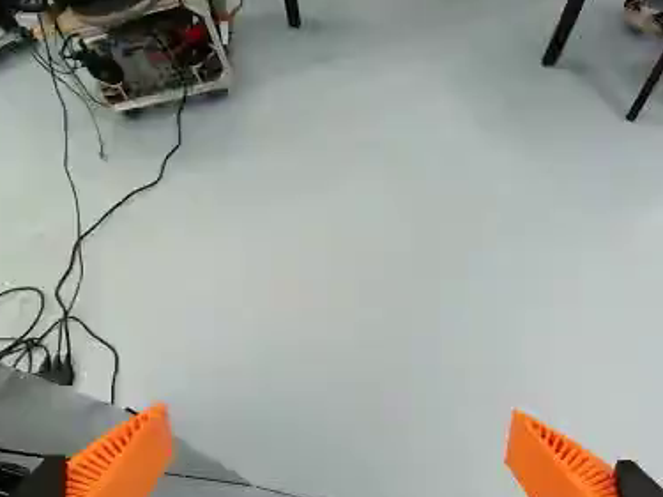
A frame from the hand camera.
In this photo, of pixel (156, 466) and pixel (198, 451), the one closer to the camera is pixel (156, 466).
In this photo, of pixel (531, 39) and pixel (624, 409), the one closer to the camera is pixel (624, 409).
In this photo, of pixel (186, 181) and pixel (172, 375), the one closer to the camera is pixel (172, 375).
